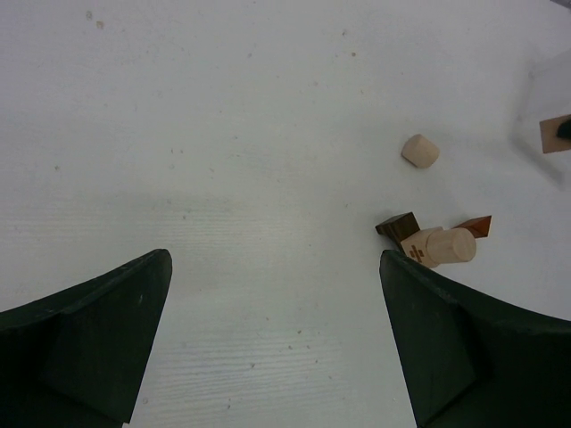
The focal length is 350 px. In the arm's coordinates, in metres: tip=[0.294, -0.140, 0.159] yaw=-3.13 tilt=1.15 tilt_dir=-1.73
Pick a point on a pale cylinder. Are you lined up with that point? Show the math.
Pale cylinder: at (452, 245)
Where the gripper would land if lowered straight down: (208, 293)
Offset right in the image ≈ 0.181 m
Offset up in the image ≈ 0.039 m
Image right, in the arm's axes = (cos(yaw), sin(yaw)) = (cos(-3.13), sin(-3.13)) = (-1.000, -0.012)
Image up, in the arm's axes = (-sin(yaw), cos(yaw)) = (0.012, -1.000)
Move = offset right · image right + offset up · image up = 0.181 · (-1.000, -0.012) + 0.039 · (0.012, -1.000) = (-0.181, -0.041) m
Target = tip + move = (0.294, -0.140) + (-0.181, -0.041) = (0.113, -0.181) m
Distance to move = √((-0.181)² + (-0.041)²) = 0.186 m
Lined up (within 0.02 m)? 0.186 ≥ 0.02, so no
